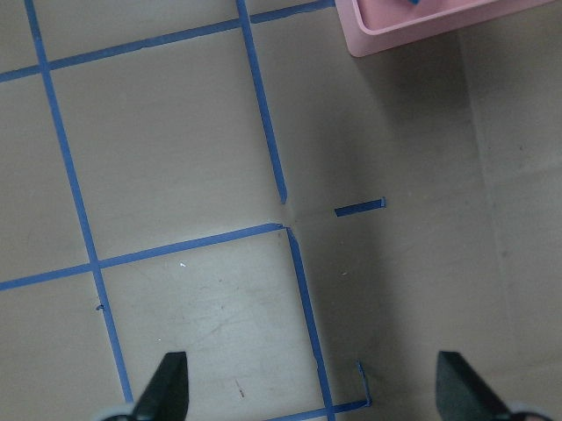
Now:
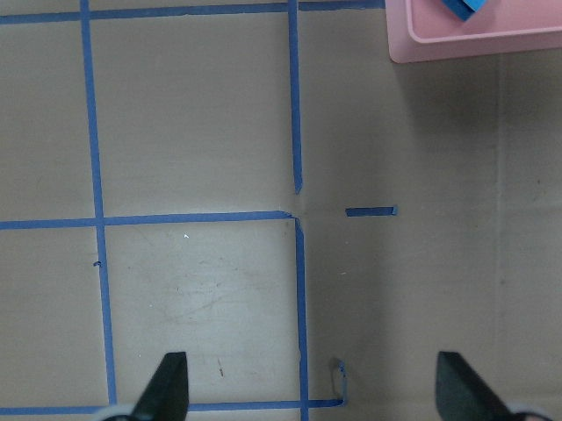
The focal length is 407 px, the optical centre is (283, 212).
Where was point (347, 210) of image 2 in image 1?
[336, 211]
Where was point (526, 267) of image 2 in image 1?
[525, 235]
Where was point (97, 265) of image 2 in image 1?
[100, 309]
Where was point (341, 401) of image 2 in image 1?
[365, 401]
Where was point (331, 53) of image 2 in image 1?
[291, 60]
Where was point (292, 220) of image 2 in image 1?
[284, 230]
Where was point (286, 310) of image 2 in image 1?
[294, 320]
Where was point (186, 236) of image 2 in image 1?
[182, 265]
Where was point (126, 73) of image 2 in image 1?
[95, 116]
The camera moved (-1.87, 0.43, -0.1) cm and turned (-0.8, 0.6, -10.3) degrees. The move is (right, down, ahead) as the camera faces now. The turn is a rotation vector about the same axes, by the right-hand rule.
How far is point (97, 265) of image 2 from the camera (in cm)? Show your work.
Same point in image 1: (100, 309)
Lens distortion: small
Corrected for the turn = (100, 309) rotated by (0.8, -0.6, 10.3) degrees = (81, 269)
Parallax in x = 81 - 97 = -16 px
Pixels from centre = 81 - 283 = -202 px
Depth = (focal length · move right - pixels from centre · move ahead) / parallax = (407 · (-1.87) - (-202) · (-0.1)) / (-16) = (-761.09 - 20.2) / (-16) = -781.29 / (-16) = 48.8 cm
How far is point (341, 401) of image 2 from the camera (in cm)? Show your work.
Same point in image 1: (365, 401)
Lens distortion: small
Corrected for the turn = (365, 401) rotated by (0.8, -0.6, 10.3) degrees = (326, 405)
Parallax in x = 326 - 341 = -15 px
Pixels from centre = 326 - 283 = 43 px
Depth = (focal length · move right - pixels from centre · move ahead) / parallax = (407 · (-1.87) - 43 · (-0.1)) / (-15) = (-761.09 - (-4.3)) / (-15) = -756.79 / (-15) = 50.5 cm
